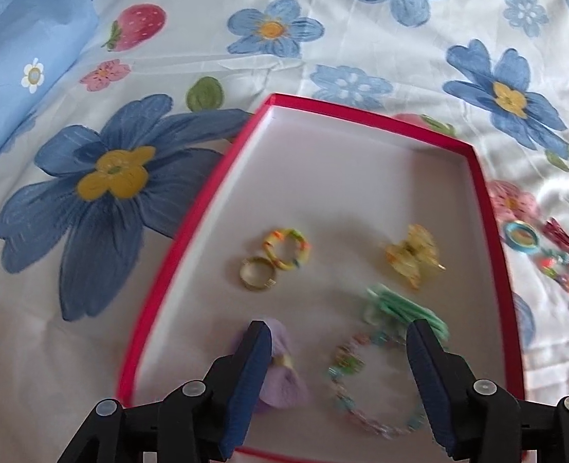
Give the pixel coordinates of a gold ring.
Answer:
[257, 273]

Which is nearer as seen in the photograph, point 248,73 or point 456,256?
point 456,256

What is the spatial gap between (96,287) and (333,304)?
169mm

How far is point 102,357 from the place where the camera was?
0.168m

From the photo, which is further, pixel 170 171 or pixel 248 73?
pixel 248 73

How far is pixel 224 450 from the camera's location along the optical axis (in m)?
0.060

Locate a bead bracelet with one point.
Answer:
[375,388]

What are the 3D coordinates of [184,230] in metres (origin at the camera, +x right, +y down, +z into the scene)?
(-0.060, -0.001, 0.183)

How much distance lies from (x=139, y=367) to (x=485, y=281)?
0.232 m

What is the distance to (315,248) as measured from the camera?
213mm

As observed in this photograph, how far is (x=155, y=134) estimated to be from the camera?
303 millimetres

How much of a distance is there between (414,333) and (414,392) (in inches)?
3.14

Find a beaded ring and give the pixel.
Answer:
(288, 249)

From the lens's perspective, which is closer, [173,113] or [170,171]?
[170,171]

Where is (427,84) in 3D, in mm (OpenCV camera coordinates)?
(212, -232, 417)

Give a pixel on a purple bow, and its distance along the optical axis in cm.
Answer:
(282, 378), 14.7 cm

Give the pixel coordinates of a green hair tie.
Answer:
(401,311)

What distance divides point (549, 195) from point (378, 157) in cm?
23.8

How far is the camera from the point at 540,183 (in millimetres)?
296

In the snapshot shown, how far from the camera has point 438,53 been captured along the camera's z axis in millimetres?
436

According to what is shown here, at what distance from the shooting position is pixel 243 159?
0.259m

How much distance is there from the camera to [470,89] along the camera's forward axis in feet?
1.403
